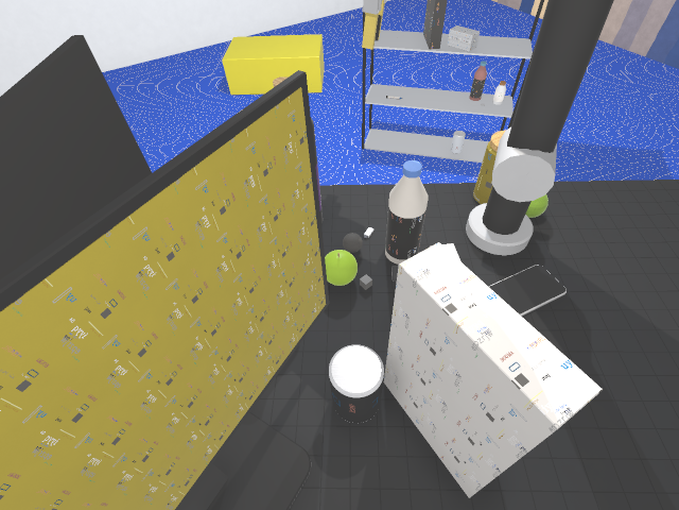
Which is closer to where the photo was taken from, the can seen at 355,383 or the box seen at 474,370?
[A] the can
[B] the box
B
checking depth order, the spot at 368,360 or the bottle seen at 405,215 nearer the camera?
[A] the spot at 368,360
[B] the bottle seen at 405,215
A
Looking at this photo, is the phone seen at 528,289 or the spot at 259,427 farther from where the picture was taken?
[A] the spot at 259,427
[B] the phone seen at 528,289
B
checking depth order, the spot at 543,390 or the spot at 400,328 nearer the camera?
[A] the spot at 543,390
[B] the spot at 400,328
A
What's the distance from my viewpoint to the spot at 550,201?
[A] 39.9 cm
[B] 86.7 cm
B
